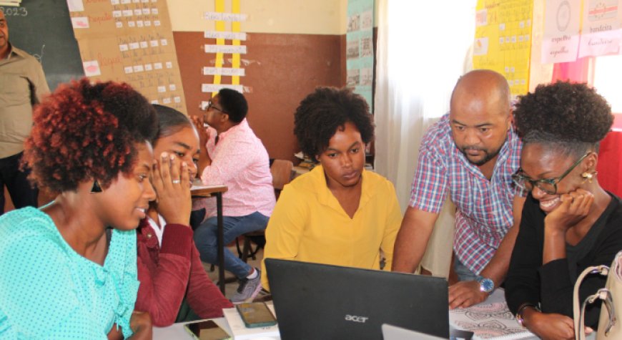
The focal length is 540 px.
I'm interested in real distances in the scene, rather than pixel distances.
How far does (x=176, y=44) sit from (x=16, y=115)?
167 cm

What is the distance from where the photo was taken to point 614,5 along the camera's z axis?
2.44 meters

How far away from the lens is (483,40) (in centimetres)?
346

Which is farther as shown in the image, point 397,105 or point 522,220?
point 397,105

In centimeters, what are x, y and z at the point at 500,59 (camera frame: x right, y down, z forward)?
(116, -67, 328)

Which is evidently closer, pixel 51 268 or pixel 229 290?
pixel 51 268

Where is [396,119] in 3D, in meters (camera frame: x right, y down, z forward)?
(0.73, -0.43, 4.56)

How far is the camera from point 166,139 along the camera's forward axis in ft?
6.34

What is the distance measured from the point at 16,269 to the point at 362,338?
0.74 metres

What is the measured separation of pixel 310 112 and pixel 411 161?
2.34 m

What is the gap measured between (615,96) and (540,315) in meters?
1.61

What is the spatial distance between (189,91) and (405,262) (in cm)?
393

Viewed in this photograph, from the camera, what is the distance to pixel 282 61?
5.79 meters

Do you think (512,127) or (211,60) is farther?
(211,60)

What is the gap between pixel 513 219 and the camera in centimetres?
211

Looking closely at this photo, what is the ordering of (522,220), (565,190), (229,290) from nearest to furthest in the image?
(565,190) → (522,220) → (229,290)

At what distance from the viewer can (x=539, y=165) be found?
152cm

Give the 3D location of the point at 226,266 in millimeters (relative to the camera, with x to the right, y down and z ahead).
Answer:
(-614, 699, 3889)

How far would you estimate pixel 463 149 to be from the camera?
1965mm

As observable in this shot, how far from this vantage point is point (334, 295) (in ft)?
3.91

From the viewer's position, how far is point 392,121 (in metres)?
4.66

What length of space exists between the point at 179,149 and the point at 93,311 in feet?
2.68

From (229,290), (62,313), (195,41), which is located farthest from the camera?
(195,41)
